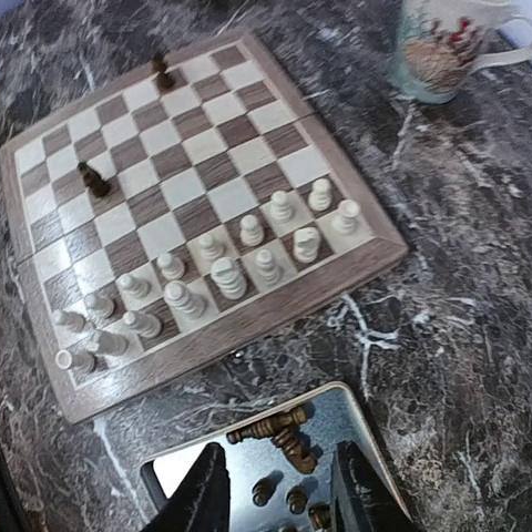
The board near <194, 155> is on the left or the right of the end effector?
Left.
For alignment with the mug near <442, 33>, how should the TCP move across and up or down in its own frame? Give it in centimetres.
Right 13.3 cm and up 15.1 cm.
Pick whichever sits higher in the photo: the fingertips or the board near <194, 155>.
The board near <194, 155>.
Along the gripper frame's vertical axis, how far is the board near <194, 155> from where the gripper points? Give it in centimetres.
Up 4.1 cm.
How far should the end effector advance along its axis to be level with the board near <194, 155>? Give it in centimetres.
24.4 cm.
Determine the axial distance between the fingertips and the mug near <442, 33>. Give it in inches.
9.8 in.
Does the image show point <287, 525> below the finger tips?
Yes.
